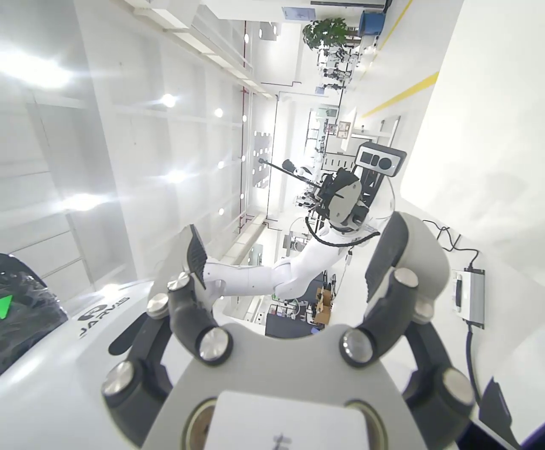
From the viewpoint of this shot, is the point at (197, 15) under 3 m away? no
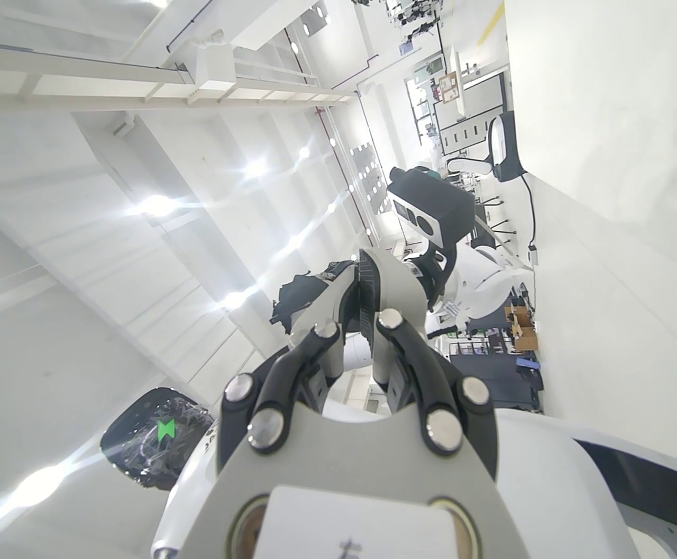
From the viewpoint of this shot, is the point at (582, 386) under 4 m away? yes
